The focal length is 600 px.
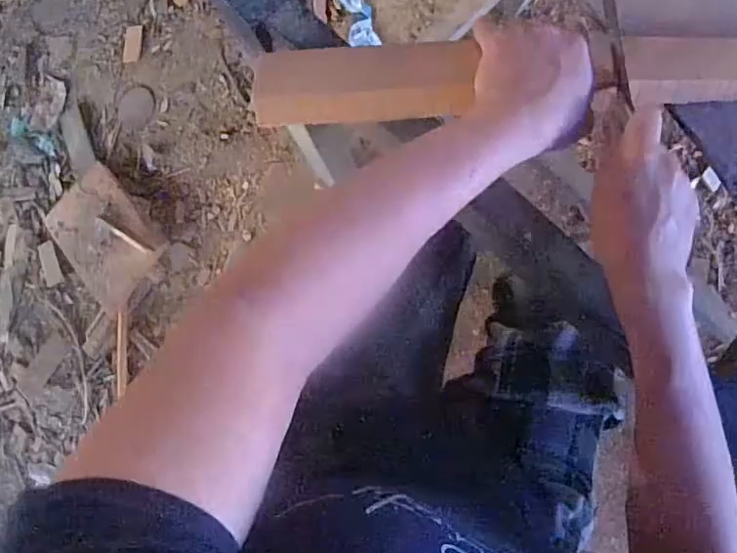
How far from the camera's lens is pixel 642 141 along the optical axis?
359 mm

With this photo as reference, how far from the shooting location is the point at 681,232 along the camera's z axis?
346 millimetres

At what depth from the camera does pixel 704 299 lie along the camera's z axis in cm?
99.1

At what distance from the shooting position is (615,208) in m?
0.354

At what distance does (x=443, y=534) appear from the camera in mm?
260

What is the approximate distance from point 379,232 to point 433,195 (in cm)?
4.0

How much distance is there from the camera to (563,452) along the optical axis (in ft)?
1.715

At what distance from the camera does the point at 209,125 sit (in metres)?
1.164

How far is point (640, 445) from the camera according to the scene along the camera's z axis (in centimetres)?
33.9

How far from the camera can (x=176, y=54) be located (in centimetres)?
119.0

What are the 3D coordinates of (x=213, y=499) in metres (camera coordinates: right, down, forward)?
(-0.058, 0.083, 0.206)

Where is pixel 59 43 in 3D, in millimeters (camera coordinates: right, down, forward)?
(-751, -514, 1215)

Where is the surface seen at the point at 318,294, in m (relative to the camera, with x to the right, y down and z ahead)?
(-0.024, 0.009, 0.290)
